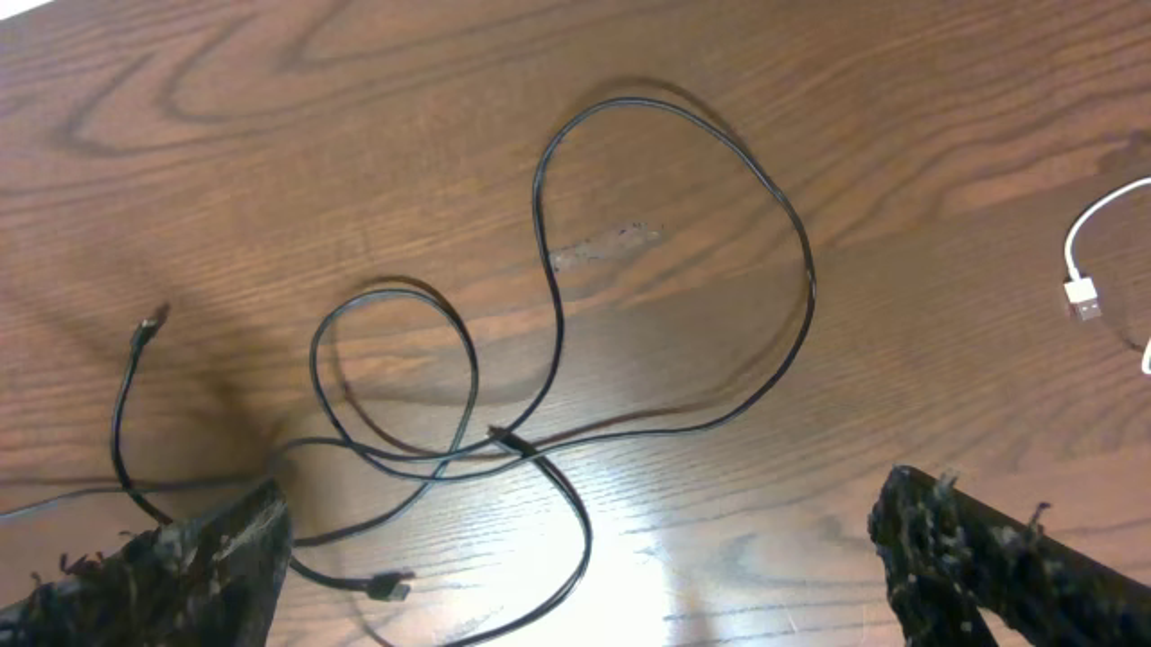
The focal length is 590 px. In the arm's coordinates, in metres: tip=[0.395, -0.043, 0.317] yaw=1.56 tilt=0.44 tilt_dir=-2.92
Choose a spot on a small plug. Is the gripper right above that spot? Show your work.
Small plug: pixel (1081, 286)
Where the gripper would land: (621, 372)
Offset right in the image ~ 0.301 m
Offset up in the image ~ 0.062 m
Image right, in the arm's axes = (cos(yaw), sin(yaw)) = (cos(1.56), sin(1.56)) = (0.011, 1.000)
Image up, in the arm's axes = (-sin(yaw), cos(yaw)) = (-1.000, 0.011)
Move = offset right * image right + offset up * image up = 0.301 * (0.011, 1.000) + 0.062 * (-1.000, 0.011) = (-0.059, 0.302) m
New position = tip + move = (0.395, -0.043) + (-0.059, 0.302) = (0.336, 0.259) m
Length of the move = sqrt((-0.059)**2 + 0.302**2) = 0.308 m
Lined up (within 0.02 m)? 0.308 >= 0.02, so no
